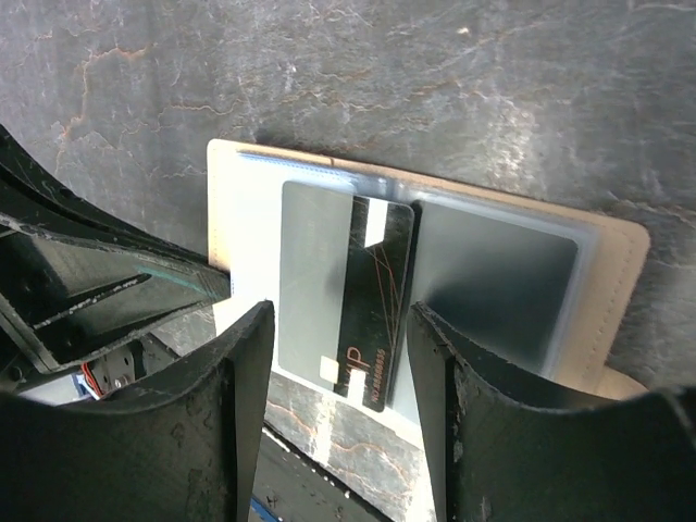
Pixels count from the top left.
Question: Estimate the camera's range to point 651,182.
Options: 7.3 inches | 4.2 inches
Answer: 4.2 inches

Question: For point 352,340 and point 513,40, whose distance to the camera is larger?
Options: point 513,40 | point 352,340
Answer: point 352,340

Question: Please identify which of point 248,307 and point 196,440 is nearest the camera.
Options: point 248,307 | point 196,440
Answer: point 196,440

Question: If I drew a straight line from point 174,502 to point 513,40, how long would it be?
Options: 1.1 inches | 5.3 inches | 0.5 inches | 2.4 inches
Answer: 5.3 inches

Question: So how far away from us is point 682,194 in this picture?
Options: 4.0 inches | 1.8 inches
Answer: 4.0 inches

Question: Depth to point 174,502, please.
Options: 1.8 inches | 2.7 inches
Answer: 2.7 inches

